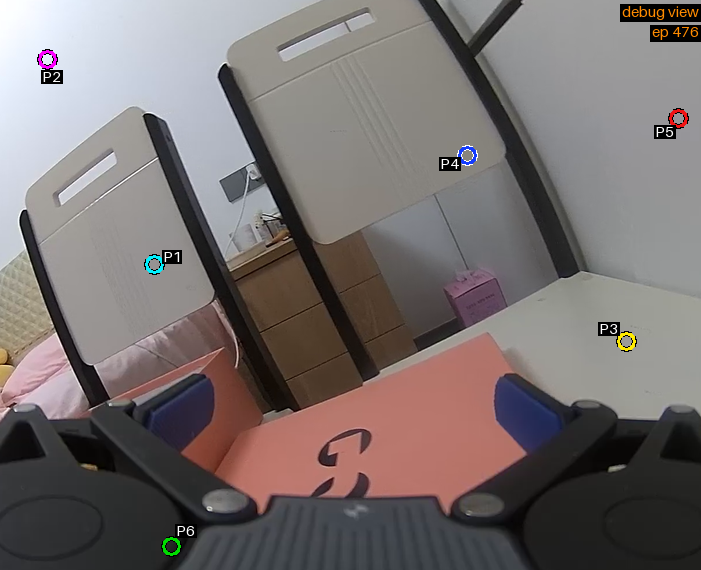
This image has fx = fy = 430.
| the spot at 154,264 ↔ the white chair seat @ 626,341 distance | 24.0 inches |
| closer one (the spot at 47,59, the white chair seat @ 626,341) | the white chair seat @ 626,341 |
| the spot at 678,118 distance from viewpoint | 9.9 inches |
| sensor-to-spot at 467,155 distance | 21.8 inches |
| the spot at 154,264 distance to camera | 23.7 inches |
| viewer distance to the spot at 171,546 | 1.8 inches |
